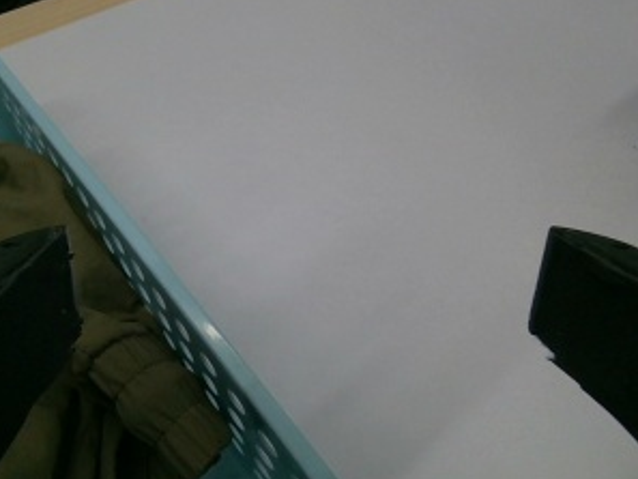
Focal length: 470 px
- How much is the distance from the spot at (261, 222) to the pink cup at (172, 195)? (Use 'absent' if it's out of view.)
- absent
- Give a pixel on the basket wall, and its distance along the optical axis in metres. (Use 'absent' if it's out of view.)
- (168, 299), 0.146 m
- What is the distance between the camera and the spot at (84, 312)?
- In this image, the depth of the spot at (84, 312) is roughly 0.145 m.
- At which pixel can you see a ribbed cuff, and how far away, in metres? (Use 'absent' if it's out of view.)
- (157, 404), 0.141 m
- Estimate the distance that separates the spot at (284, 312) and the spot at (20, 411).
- The straight-line distance between the spot at (284, 312) and the spot at (20, 411) is 0.167 m.
